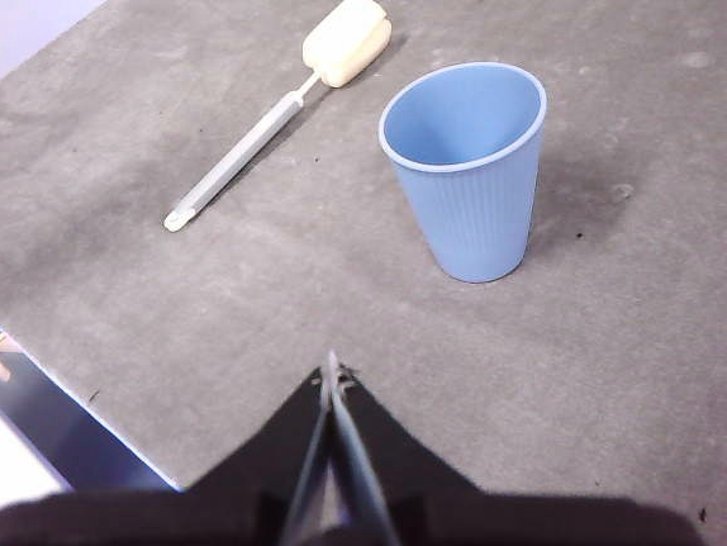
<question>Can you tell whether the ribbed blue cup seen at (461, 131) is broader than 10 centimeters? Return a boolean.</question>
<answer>False</answer>
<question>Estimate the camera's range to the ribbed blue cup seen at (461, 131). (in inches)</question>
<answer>13.2 inches.</answer>
